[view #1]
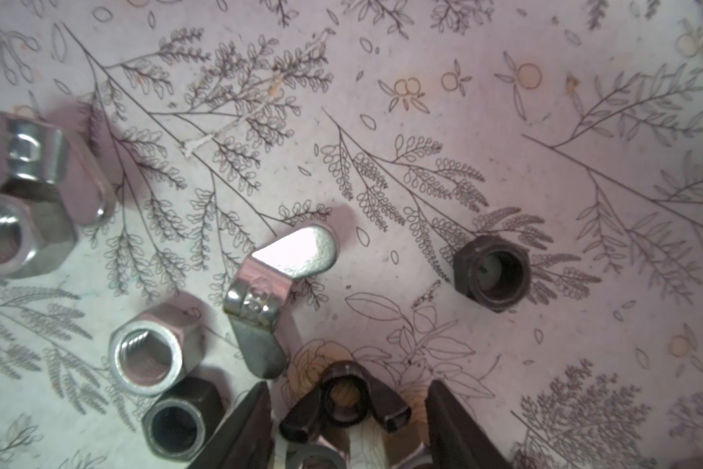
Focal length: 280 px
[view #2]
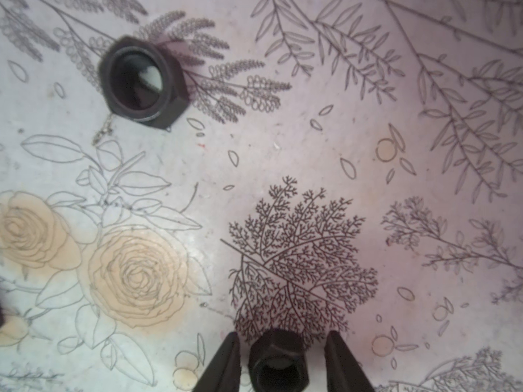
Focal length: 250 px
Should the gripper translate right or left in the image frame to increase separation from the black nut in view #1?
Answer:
right
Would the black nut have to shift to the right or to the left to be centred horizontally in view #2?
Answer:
right
